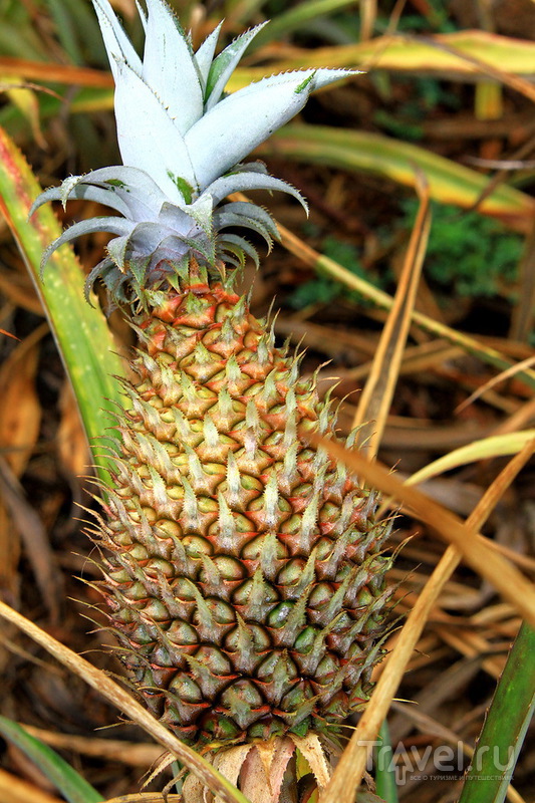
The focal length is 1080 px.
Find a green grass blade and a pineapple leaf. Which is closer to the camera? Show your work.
Green grass blade: at (400, 168), depth ~ 69.8 cm
Pineapple leaf: at (247, 121), depth ~ 42.0 cm
Comparison: 42.0 < 69.8
Answer: pineapple leaf
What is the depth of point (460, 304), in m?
0.786
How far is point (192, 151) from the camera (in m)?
0.427
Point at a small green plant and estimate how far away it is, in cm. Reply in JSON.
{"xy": [469, 252], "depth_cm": 77.6}
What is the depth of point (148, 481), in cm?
42.0
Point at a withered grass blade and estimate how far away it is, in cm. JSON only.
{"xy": [393, 337], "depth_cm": 53.9}
